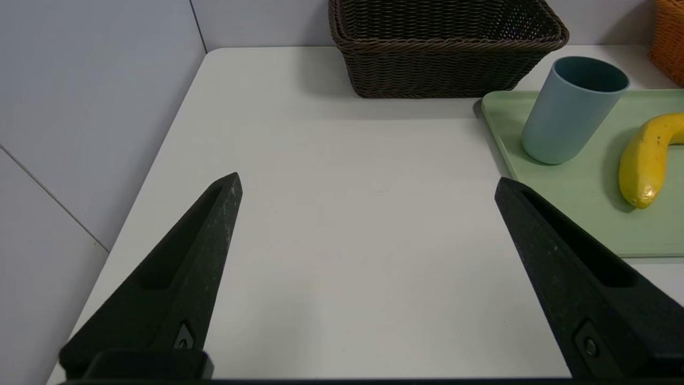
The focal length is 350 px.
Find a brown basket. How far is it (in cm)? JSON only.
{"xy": [428, 48], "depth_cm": 40.6}
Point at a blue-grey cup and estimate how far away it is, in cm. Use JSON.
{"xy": [566, 116], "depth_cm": 35.5}
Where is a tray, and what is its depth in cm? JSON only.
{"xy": [639, 233], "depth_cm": 34.4}
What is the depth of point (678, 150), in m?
0.421
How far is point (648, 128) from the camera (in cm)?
39.6
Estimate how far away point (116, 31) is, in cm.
37.1
